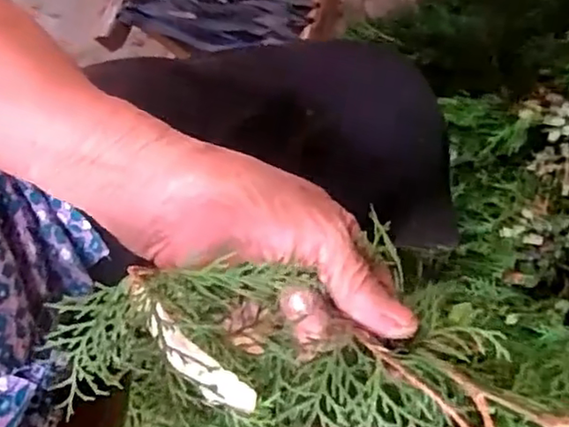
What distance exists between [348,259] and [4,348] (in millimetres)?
169

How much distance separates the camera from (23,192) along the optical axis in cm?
35.3

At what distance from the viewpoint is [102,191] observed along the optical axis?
283mm

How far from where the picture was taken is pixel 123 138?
279 mm

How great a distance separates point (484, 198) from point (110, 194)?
0.525 m

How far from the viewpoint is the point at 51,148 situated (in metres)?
0.284

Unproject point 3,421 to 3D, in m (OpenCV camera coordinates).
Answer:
(-0.128, 0.092, 0.291)

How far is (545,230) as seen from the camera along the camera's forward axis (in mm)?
676

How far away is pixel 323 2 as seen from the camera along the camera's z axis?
630 mm

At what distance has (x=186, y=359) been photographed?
0.802 feet

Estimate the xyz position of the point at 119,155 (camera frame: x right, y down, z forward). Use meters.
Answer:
(-0.075, -0.027, 0.279)

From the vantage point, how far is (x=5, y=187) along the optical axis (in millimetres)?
348

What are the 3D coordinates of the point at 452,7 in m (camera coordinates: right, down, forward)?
(0.242, -0.301, 0.905)

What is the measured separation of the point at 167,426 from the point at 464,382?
49.6 centimetres

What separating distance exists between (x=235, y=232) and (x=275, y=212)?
0.019 meters

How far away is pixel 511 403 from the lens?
10.50 inches
